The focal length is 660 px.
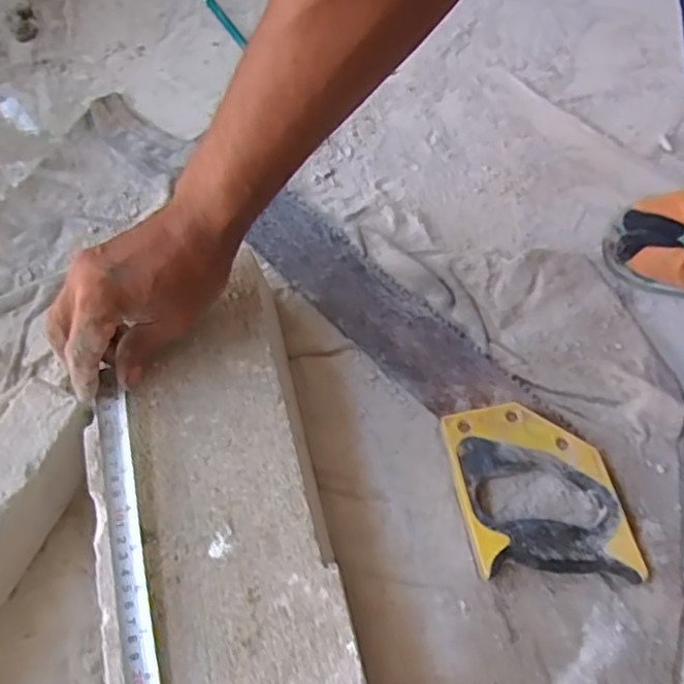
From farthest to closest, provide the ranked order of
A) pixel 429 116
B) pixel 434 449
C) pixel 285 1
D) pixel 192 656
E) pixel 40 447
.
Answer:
pixel 429 116 > pixel 434 449 > pixel 40 447 > pixel 192 656 > pixel 285 1

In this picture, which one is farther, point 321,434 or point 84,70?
point 84,70

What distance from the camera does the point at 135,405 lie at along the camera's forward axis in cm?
46.4

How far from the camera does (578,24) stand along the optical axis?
2.197ft

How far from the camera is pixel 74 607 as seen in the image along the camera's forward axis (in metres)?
0.48

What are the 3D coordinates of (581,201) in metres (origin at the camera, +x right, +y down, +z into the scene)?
(0.217, -0.127, 0.595)

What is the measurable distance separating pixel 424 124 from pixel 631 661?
483mm

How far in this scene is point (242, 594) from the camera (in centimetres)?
41.4

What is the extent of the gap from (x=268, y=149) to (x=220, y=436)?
196mm

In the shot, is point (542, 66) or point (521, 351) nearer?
point (521, 351)

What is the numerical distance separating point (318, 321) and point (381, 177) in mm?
159

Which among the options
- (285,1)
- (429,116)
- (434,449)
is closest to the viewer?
(285,1)

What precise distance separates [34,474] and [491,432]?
32.8 cm

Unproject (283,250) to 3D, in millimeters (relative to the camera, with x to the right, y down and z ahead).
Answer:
(-52, -81, 577)

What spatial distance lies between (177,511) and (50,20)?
1.873ft

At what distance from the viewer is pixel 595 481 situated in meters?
0.48

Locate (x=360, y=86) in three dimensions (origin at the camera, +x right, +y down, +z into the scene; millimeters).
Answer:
(11, -145, 373)

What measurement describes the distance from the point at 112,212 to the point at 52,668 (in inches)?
15.15

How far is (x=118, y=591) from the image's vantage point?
0.41 m

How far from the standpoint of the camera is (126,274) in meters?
0.40

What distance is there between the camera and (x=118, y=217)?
0.61m

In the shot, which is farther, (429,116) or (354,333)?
(429,116)

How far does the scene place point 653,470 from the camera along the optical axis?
1.642 feet
